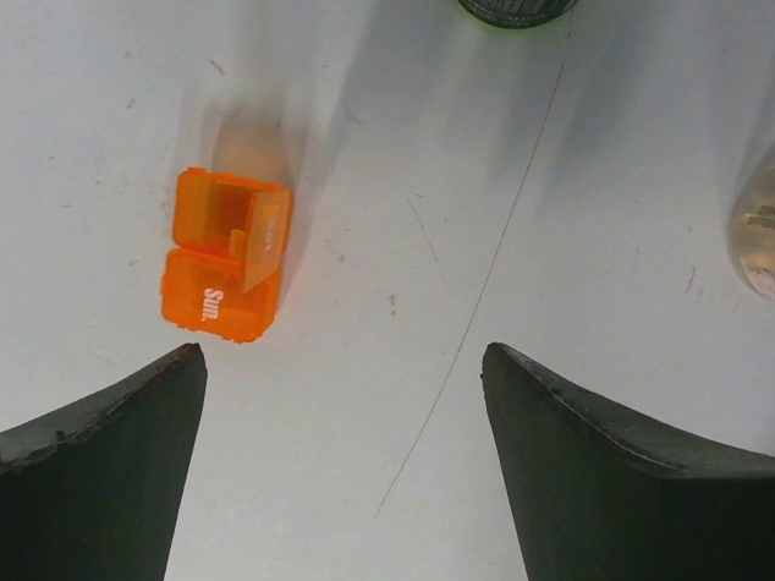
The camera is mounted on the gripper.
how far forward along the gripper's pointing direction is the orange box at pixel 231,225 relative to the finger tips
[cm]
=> I'd say 5.5 cm.
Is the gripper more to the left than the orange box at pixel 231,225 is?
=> No
